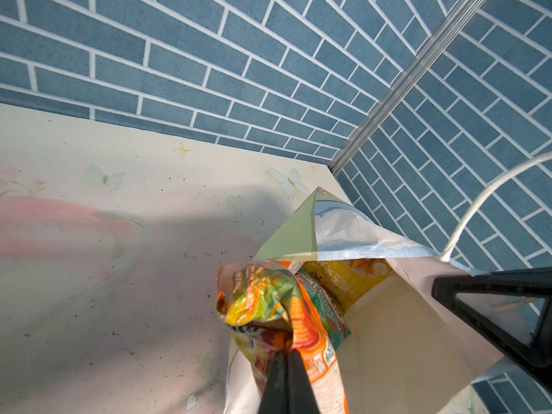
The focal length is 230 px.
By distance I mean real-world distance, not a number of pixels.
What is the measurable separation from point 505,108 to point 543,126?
0.242 feet

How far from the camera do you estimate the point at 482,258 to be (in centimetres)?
50.0

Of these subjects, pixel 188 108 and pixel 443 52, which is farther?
pixel 443 52

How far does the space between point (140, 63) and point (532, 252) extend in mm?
777

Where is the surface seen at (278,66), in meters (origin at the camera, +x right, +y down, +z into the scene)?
(0.007, -0.248, 0.465)

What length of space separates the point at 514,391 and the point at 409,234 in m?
0.376

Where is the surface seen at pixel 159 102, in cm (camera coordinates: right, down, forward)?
(-19.8, -16.4, 42.1)

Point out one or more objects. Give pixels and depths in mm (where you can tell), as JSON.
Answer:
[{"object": "orange packet", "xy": [307, 323], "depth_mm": 94}, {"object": "yellow packet", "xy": [351, 276]}, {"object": "teal packet", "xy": [333, 315], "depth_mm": 318}]

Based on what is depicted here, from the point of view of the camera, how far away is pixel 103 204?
0.310 m

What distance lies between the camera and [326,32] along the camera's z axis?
45.6cm

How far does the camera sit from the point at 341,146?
2.462 feet

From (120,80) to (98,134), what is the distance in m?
0.082

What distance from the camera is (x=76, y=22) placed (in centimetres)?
31.7

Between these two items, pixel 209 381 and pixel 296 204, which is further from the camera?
pixel 296 204

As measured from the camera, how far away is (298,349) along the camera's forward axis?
88 mm

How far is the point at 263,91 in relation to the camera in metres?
0.490

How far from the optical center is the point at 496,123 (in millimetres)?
494

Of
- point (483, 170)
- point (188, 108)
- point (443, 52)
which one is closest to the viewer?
point (188, 108)
